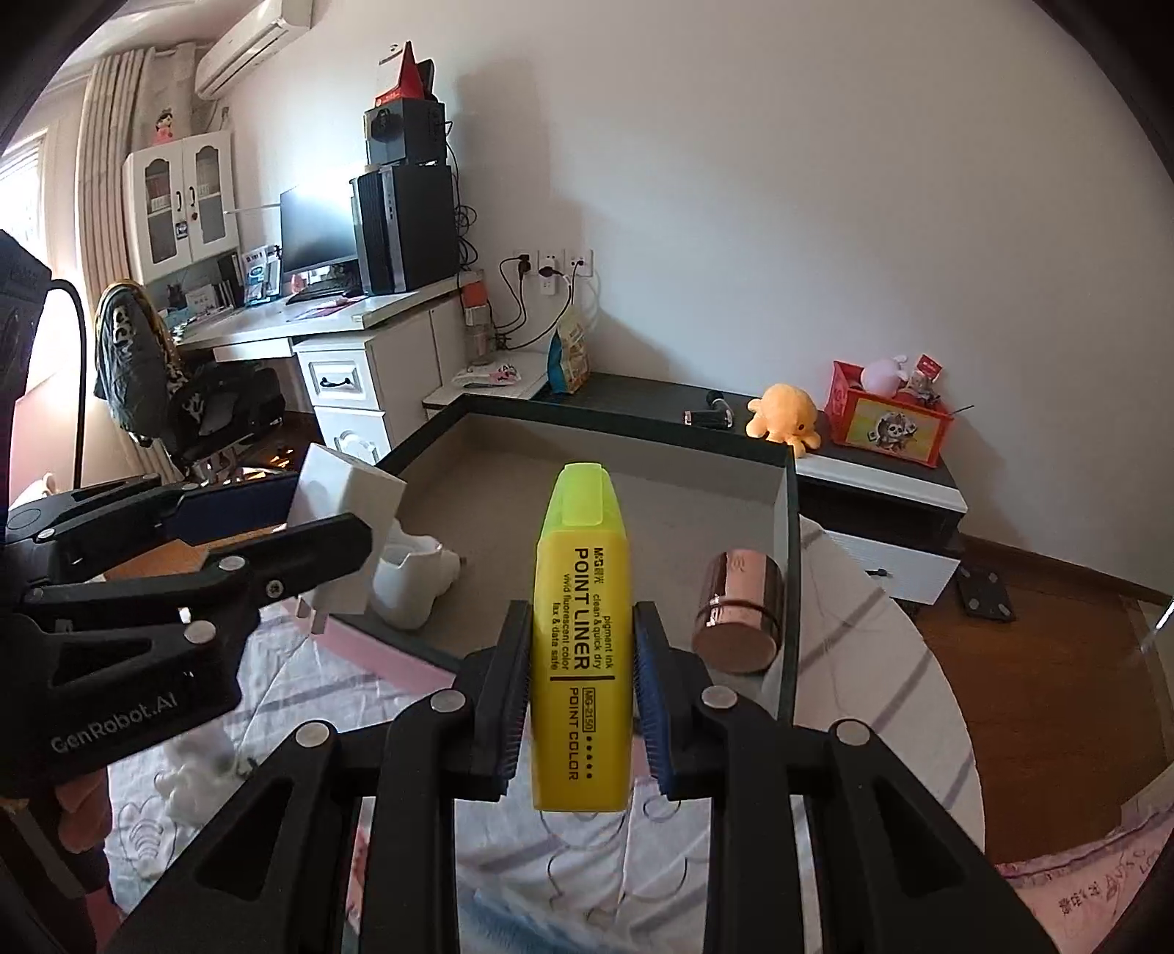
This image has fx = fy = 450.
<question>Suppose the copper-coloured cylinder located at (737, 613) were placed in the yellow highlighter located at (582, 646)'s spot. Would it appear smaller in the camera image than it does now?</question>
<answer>no</answer>
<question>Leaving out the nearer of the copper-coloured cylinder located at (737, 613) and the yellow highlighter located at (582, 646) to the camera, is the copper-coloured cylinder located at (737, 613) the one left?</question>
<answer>yes</answer>
